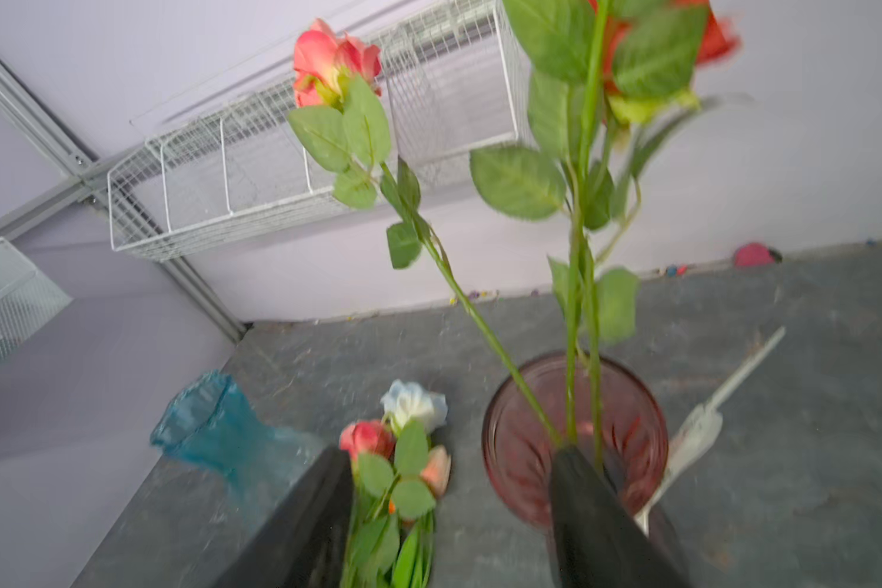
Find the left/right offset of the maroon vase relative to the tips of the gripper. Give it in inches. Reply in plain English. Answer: Probably 1.6 inches right.
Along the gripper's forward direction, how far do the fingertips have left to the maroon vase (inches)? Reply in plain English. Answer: 4.1 inches along the approach axis.
